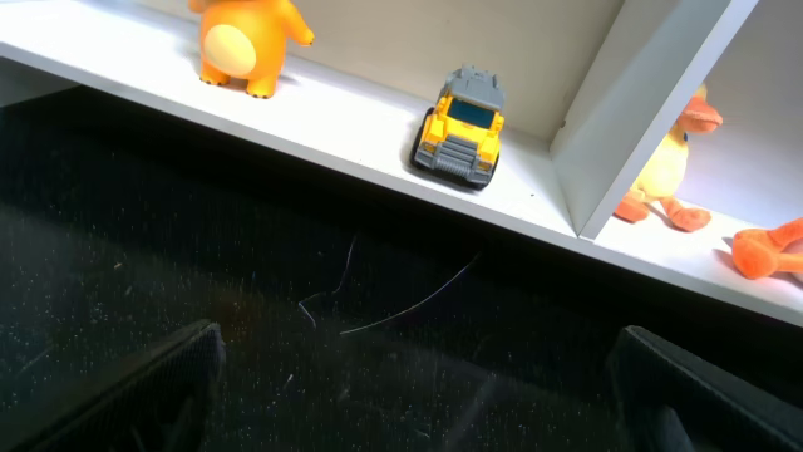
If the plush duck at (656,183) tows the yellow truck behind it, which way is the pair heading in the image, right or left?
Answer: right
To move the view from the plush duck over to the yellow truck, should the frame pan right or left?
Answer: left
